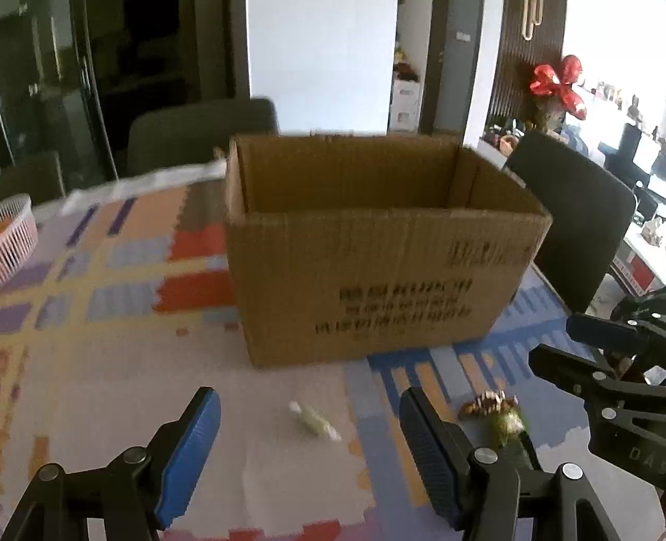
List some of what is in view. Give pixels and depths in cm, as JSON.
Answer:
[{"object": "small pale green sweet", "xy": [313, 420], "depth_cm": 22.1}, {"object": "green packet", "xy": [509, 422], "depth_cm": 21.7}, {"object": "red-gold wrapped snack", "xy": [489, 403], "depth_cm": 23.1}, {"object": "open cardboard box", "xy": [366, 267], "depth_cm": 19.8}]

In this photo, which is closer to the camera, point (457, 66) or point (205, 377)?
point (205, 377)

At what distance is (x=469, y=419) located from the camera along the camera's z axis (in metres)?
0.234

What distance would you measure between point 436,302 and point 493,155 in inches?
92.50

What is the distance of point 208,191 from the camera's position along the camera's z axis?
51.2cm

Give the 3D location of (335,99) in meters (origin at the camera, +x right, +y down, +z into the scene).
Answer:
(0.023, -0.742, 1.254)

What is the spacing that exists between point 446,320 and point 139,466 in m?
0.245

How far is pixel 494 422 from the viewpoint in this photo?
0.221 metres

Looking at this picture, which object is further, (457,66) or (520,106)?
(457,66)

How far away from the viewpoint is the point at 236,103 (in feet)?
2.175

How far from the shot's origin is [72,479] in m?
0.052

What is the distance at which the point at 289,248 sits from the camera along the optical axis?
0.179 metres

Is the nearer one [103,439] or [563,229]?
[103,439]

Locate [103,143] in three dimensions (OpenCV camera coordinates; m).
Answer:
(-1.083, -0.659, 1.186)

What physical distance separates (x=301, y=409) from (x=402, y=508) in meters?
0.111

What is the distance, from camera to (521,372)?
27.3 cm

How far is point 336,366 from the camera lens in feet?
0.887

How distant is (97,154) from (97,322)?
56.99 inches
